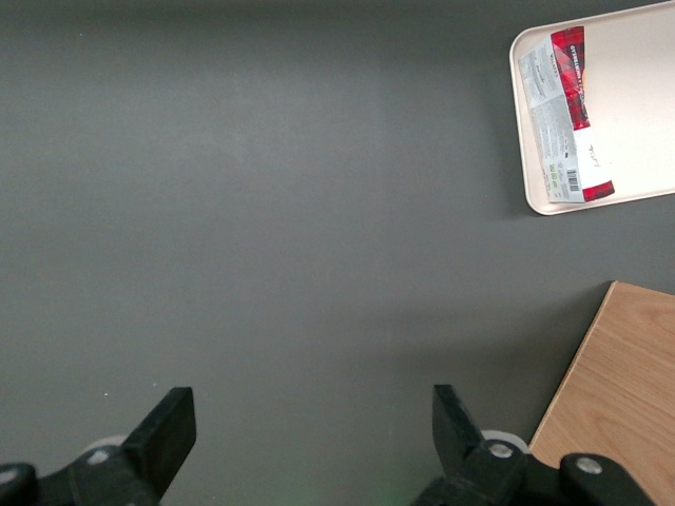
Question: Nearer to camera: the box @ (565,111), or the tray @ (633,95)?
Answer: the box

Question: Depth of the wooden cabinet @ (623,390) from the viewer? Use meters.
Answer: 0.532 meters

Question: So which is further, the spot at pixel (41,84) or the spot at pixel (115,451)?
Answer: the spot at pixel (41,84)

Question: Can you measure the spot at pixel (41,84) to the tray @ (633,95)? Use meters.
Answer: 0.861 meters

